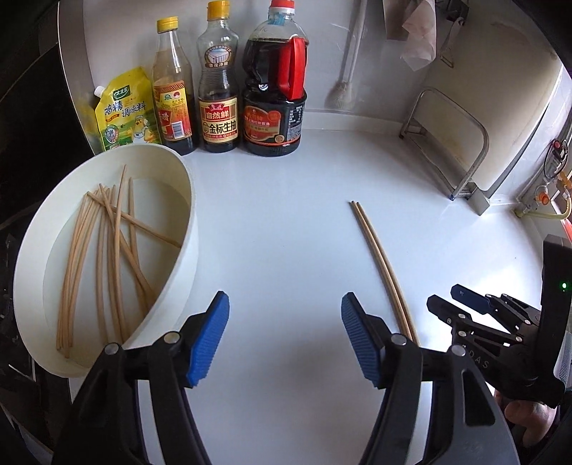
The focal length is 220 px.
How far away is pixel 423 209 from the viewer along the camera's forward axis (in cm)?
32.1

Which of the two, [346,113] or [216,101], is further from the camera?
[346,113]

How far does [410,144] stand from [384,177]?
0.199 m

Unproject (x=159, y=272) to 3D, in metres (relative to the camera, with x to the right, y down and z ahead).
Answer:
(-0.129, 0.034, 0.196)

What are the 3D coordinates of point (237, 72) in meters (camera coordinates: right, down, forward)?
(-0.074, -0.256, 0.259)

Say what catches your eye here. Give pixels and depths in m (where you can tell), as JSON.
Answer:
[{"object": "yellow seasoning pouch", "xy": [125, 111], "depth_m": 0.264}, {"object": "white appliance", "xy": [507, 118]}, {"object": "metal rack", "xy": [450, 143], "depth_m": 0.320}, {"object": "white tub", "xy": [186, 229]}]

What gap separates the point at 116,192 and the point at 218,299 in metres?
0.278

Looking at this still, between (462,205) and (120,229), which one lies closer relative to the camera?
(120,229)

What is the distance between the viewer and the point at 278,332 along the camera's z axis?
202 mm

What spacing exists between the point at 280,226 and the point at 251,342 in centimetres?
14.1

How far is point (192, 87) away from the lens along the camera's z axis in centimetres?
26.1

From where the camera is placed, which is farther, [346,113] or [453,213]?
[346,113]

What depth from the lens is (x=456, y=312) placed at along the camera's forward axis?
0.464ft

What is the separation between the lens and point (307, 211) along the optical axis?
289mm

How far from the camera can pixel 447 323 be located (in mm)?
144

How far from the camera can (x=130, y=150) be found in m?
0.229

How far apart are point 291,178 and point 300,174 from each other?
2.0 cm

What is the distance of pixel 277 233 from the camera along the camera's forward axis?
0.265 metres
